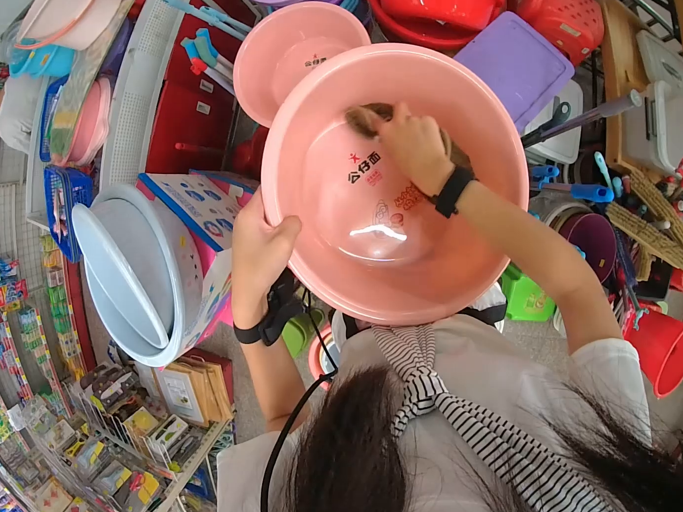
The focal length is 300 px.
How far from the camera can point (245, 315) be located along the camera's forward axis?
0.292 meters

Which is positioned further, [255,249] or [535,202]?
[535,202]

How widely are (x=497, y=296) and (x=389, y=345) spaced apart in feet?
0.727

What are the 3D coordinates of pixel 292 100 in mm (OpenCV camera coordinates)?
(-52, -165, 289)

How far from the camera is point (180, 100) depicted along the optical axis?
0.875 m

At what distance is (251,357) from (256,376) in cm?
3.1

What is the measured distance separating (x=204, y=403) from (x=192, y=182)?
119.6 centimetres

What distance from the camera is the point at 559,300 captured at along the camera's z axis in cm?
26.1

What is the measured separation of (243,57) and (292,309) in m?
0.649

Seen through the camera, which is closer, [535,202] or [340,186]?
[340,186]

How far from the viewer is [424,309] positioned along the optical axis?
0.368m

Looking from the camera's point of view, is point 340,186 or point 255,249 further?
point 340,186

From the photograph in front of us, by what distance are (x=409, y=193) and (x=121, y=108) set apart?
0.835 metres

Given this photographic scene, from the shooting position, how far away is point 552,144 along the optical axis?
2.567 ft

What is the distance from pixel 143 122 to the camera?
0.733 metres

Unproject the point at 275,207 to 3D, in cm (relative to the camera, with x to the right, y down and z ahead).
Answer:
(-6.9, -5.1, 30.7)

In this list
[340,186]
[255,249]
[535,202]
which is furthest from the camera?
[535,202]

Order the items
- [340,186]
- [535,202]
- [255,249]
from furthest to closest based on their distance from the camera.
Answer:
[535,202], [340,186], [255,249]

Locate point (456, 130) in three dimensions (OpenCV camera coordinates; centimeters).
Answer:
(16.4, -17.9, 38.6)

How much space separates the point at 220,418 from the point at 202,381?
0.923 ft

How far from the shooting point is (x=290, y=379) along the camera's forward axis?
1.217 feet

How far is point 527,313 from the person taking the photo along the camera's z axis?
3.774ft

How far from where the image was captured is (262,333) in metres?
0.307
